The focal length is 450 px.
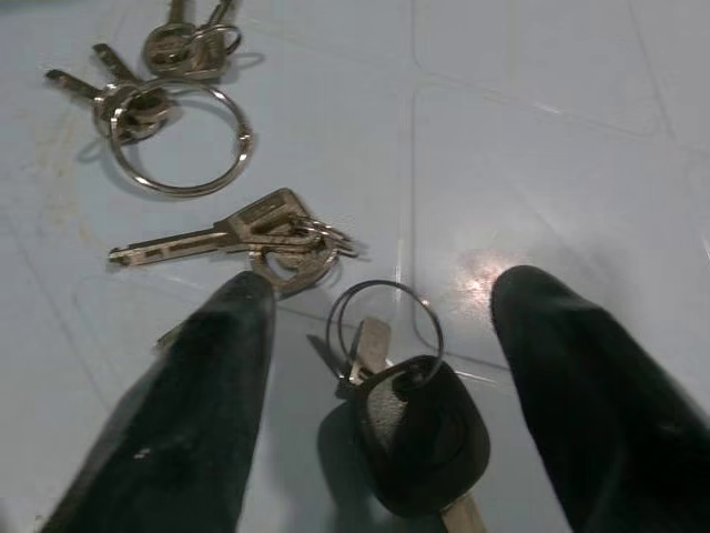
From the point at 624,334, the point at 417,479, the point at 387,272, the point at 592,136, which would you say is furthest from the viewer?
the point at 592,136

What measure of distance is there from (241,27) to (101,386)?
0.411 ft

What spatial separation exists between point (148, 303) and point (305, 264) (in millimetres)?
43

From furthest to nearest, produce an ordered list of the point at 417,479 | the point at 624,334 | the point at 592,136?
the point at 592,136, the point at 417,479, the point at 624,334

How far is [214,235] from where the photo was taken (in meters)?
0.13

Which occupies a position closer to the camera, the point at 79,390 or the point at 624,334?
the point at 624,334

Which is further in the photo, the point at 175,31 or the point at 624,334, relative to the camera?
the point at 175,31

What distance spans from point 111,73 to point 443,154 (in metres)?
0.11

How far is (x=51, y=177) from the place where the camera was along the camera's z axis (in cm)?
12.8

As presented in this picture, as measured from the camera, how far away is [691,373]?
13.2 centimetres

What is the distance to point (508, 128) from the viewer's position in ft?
0.53

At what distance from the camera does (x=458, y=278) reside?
13.3 cm

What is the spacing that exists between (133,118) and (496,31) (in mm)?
143

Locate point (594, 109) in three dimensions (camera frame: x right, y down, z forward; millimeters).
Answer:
(92, -59, 174)

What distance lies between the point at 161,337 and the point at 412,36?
0.14 metres

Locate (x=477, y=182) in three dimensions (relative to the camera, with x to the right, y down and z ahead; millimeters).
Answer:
(40, -26, 150)

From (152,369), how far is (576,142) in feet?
0.53

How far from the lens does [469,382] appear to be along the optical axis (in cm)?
11.5

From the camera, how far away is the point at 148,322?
115 mm

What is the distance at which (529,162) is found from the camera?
15.7cm

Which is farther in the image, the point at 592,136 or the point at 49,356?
the point at 592,136

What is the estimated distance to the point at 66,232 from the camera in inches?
4.80

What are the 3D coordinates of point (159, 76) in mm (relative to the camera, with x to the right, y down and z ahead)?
(-64, -59, 144)
